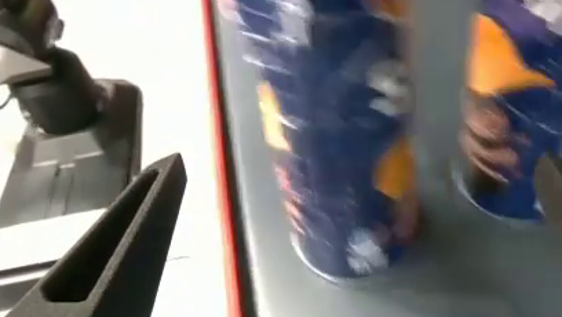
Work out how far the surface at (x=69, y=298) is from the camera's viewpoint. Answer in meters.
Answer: 0.085 meters.
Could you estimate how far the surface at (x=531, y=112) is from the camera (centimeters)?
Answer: 16.7 centimeters.
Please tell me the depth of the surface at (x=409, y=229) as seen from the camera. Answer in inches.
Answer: 8.8 inches.
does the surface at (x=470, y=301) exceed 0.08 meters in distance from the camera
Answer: Yes.
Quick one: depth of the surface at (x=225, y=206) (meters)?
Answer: 0.287 meters.
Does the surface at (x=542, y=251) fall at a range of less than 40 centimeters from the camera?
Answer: Yes.
